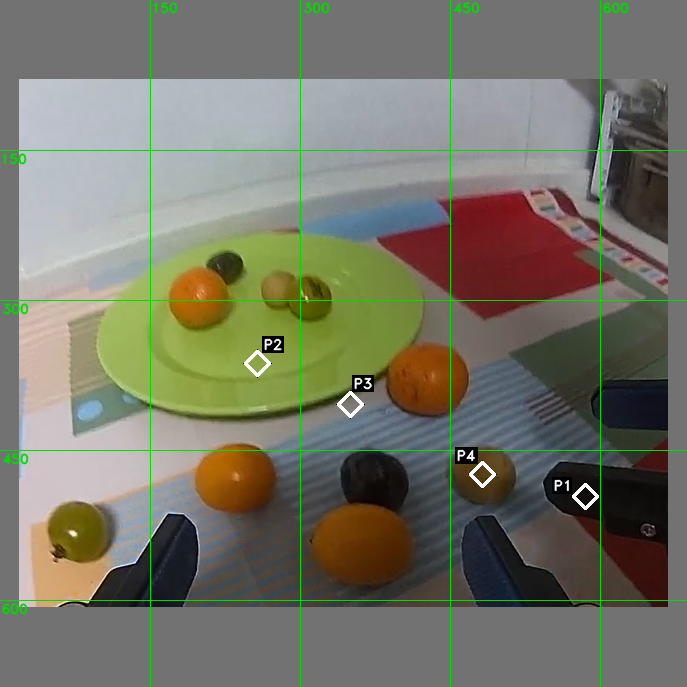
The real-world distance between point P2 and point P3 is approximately 6.5 centimeters.
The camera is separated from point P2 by 28.1 centimeters.
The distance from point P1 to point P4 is 7.2 centimeters.
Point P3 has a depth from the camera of 25.4 centimeters.
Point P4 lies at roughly 18.9 centimeters from the camera.
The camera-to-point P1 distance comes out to 11.9 centimeters.
